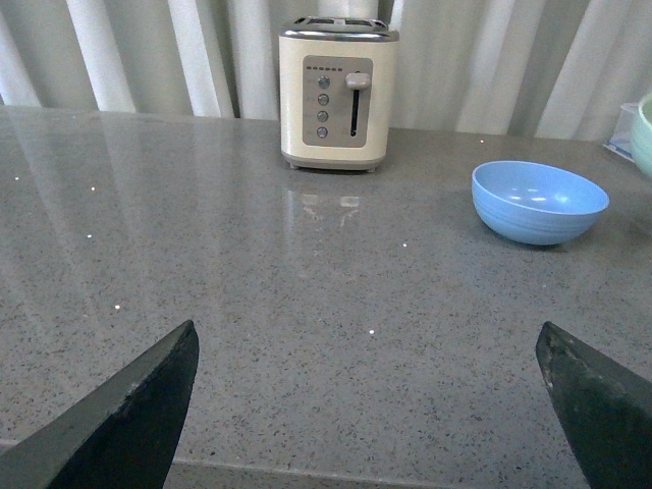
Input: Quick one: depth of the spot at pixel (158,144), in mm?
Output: 668 millimetres.
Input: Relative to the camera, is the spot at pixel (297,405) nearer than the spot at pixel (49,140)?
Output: yes
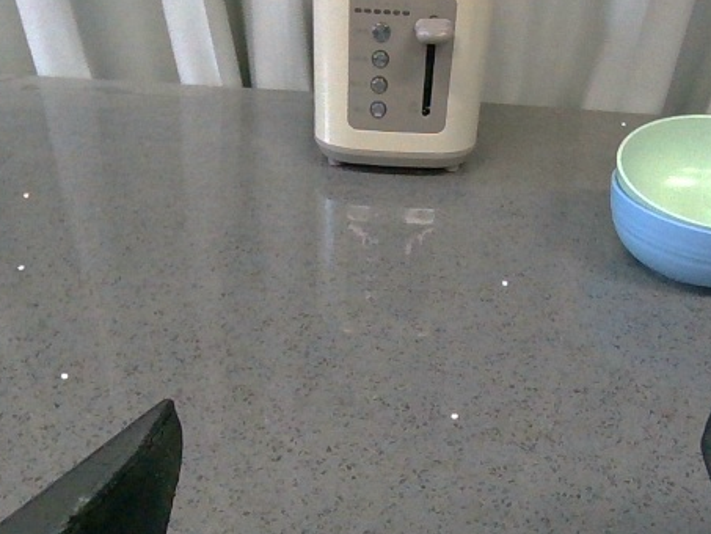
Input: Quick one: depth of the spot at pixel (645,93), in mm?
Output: 739 millimetres.
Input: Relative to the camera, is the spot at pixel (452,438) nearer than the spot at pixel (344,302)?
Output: yes
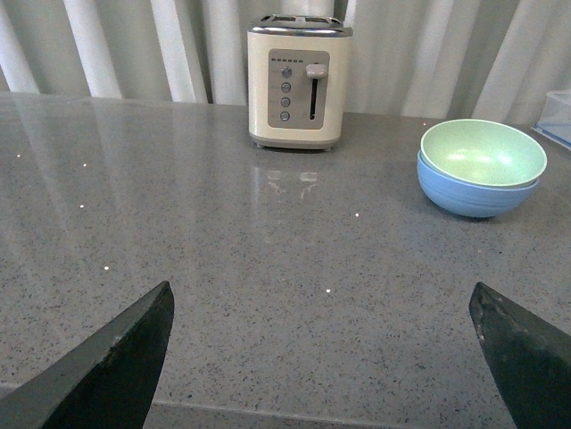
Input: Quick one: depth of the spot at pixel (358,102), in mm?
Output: 773 millimetres.
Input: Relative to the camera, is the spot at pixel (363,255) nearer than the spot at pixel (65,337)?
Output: no
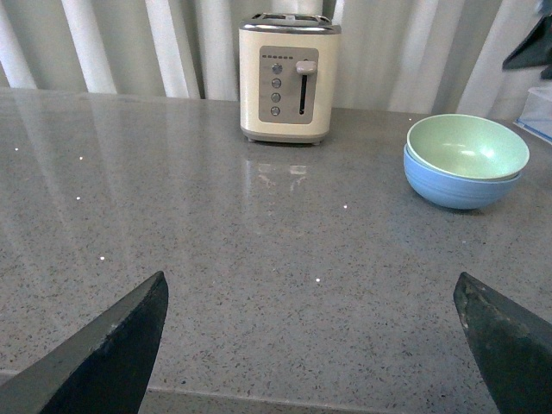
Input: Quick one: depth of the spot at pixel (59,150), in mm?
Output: 538 millimetres.
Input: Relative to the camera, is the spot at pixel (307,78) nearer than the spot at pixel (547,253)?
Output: no
